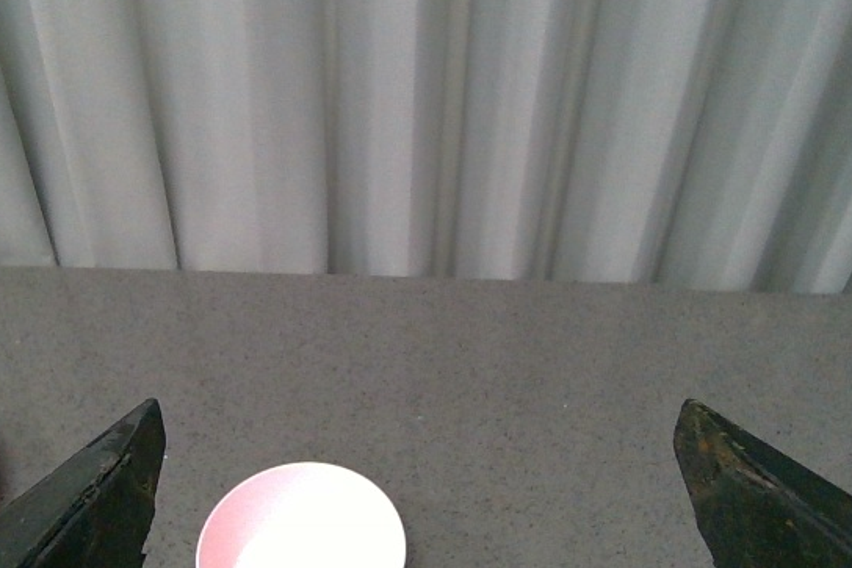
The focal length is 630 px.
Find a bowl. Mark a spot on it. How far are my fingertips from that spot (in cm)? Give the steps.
Where the fingertips would meet: pixel (405, 415), depth ≈ 10.0 cm
Bowl: pixel (301, 551), depth ≈ 41.1 cm
Ahead = object depth − fingertip depth = 41.1 − 10.0 = 31.1 cm
Right of the fingertips ≈ -4.4 cm
Down from the fingertips ≈ 16.1 cm
Total distance = √(ahead² + right² + down²) = √(31.1² + (-4.4)² + 16.1²) = 35.3 cm
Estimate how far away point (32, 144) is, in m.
0.659
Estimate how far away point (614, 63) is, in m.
0.621
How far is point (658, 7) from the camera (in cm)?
57.9
